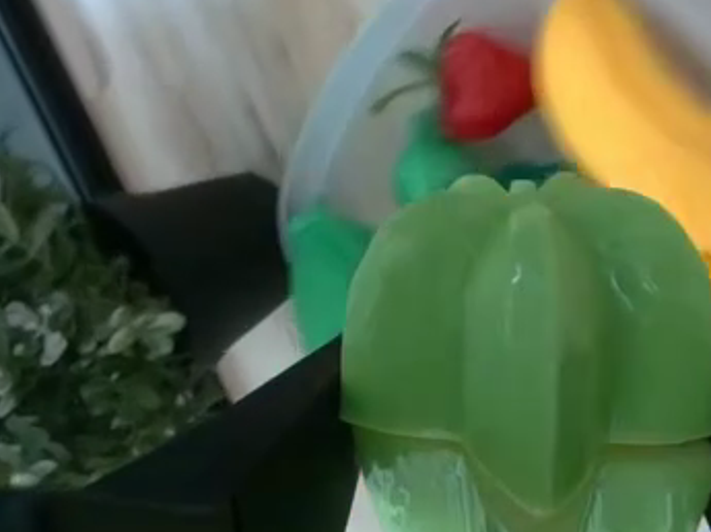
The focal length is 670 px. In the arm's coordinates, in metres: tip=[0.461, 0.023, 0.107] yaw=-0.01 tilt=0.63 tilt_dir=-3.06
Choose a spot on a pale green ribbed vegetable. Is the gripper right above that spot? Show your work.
Pale green ribbed vegetable: at (532, 361)
Where the gripper would land: (513, 360)
Offset right in the picture: about 0.014 m
Offset up in the picture: about 0.015 m
Picture right, in the arm's axes = (cos(yaw), sin(yaw)) = (cos(-0.01), sin(-0.01)) = (1.000, -0.010)
Picture up, in the arm's axes = (-sin(yaw), cos(yaw)) = (0.010, 1.000)
Move = offset right * picture right + offset up * picture up = 0.014 * (1.000, -0.010) + 0.015 * (0.010, 1.000) = (0.014, 0.015) m
Goal = tip + move = (0.461, 0.023) + (0.014, 0.015) = (0.475, 0.038) m
Distance to move = sqrt(0.014^2 + 0.015^2) = 0.021 m
Lined up (within 0.02 m)? 0.021 >= 0.02, so no
